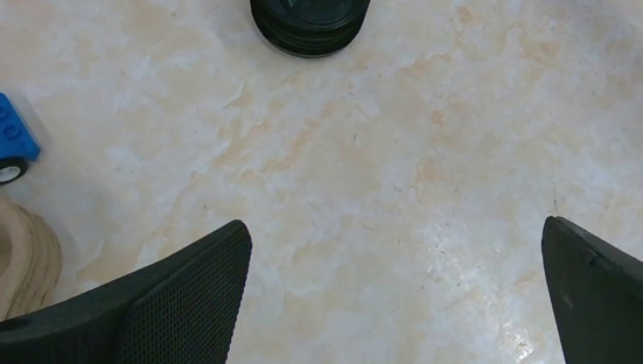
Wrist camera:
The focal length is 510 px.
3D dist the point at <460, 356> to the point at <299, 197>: 162 millimetres
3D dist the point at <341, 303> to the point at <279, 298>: 42 millimetres
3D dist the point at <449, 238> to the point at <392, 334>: 83 millimetres
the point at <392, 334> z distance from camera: 351 millimetres
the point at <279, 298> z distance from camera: 355 millimetres
